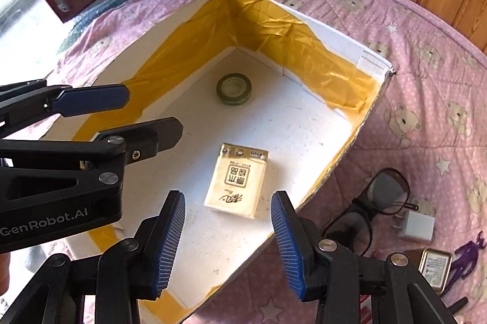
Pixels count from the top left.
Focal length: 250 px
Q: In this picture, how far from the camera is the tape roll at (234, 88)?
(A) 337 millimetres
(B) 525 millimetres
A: A
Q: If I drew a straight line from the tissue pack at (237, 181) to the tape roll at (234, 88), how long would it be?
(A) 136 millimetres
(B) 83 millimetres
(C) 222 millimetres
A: A
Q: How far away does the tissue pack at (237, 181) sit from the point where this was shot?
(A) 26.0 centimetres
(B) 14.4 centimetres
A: A
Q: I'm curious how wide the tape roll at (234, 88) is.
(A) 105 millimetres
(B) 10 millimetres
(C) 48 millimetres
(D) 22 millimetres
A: C
